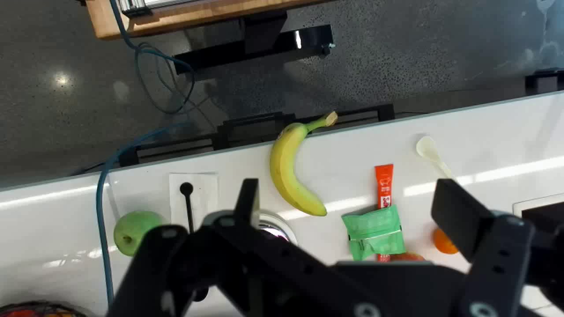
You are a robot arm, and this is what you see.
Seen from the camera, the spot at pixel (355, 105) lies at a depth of 1.43 m.
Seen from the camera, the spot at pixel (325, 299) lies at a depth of 0.07 m.
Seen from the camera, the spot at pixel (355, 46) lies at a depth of 1.39 m.
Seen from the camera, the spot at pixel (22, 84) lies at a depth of 1.30 m.
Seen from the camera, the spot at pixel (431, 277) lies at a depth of 0.09 m.
